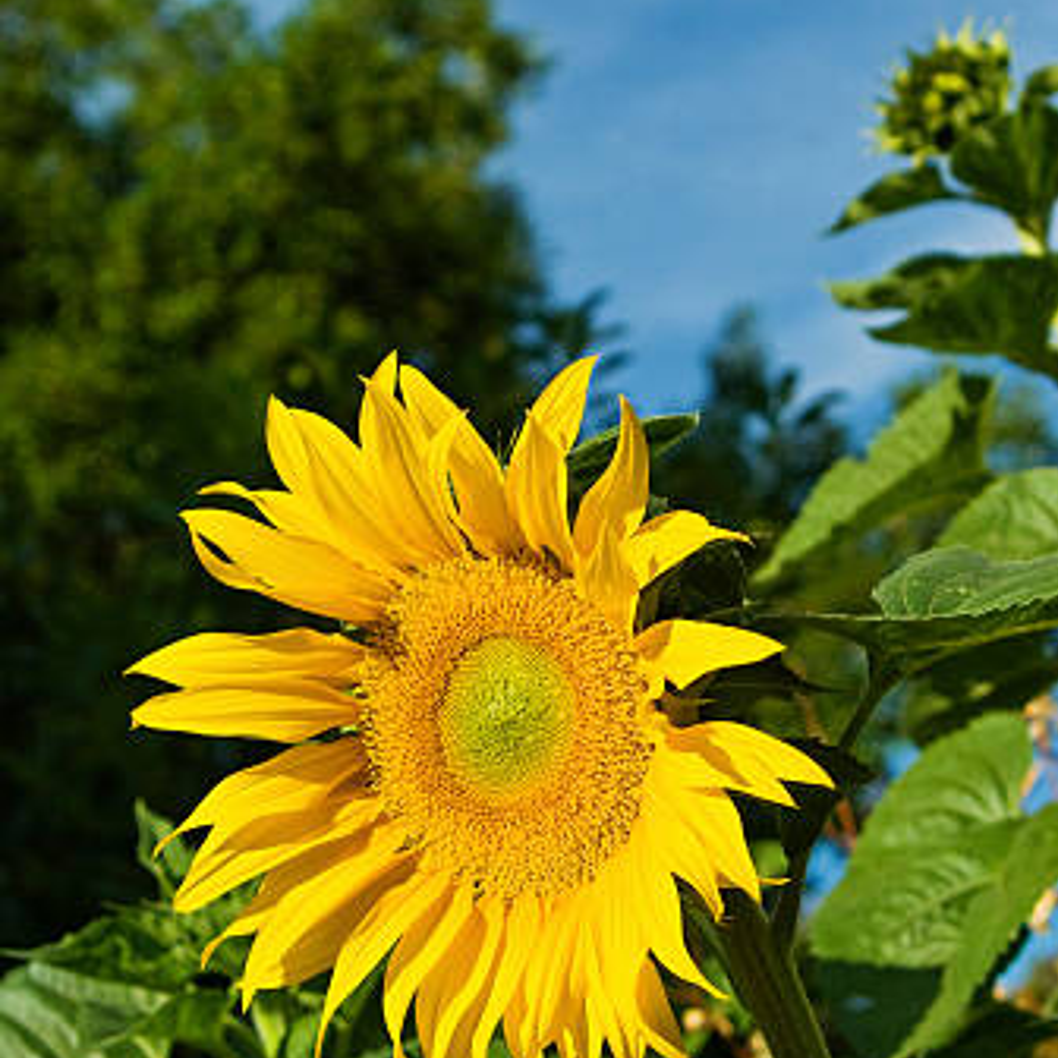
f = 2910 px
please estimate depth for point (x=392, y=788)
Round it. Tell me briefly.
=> Along the camera's viewing axis, point (x=392, y=788) is 78 cm out.
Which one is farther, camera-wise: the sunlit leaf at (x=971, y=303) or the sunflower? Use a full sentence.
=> When the sunlit leaf at (x=971, y=303) and the sunflower are compared by camera distance, the farther is the sunlit leaf.
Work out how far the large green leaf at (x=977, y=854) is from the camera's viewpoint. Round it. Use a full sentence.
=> Measured from the camera, the large green leaf at (x=977, y=854) is 100 cm away.
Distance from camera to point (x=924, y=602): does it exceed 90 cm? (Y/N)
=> N
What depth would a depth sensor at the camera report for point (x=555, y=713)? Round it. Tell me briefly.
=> Point (x=555, y=713) sits 77 cm from the camera.
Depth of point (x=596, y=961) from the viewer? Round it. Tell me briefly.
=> The picture puts point (x=596, y=961) at a depth of 75 cm.
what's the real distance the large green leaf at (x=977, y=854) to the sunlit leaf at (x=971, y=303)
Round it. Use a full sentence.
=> The distance of the large green leaf at (x=977, y=854) from the sunlit leaf at (x=971, y=303) is about 24 cm.
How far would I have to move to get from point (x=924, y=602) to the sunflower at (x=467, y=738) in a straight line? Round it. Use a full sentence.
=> The estimated distance from the sunflower at (x=467, y=738) to point (x=924, y=602) is 14 cm.
